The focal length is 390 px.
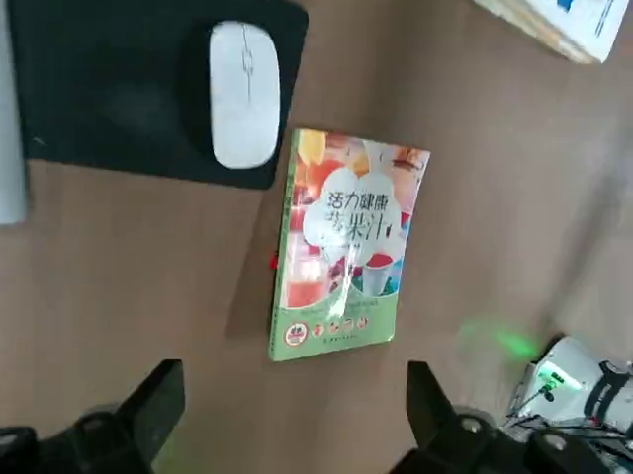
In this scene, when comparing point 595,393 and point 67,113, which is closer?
point 67,113

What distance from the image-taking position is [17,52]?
0.801ft

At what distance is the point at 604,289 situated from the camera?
0.95 meters

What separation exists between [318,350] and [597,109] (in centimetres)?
60.9

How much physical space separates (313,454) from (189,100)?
0.51 m

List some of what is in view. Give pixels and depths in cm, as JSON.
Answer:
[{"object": "book", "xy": [346, 247], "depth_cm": 42.7}]

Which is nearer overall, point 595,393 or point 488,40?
point 488,40

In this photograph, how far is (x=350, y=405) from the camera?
1.868 ft

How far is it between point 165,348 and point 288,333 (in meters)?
0.12

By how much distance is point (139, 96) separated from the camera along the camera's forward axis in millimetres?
288

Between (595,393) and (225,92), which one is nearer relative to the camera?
(225,92)

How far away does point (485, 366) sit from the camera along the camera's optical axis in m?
0.75

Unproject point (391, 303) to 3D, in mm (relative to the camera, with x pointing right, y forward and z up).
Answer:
(92, 487, -78)

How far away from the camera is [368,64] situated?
1.251ft

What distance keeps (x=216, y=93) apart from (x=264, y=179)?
95 millimetres

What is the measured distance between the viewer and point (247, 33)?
29.8 centimetres

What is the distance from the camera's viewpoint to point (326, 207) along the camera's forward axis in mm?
398

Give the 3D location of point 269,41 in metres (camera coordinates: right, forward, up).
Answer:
(-0.039, 0.308, 0.162)
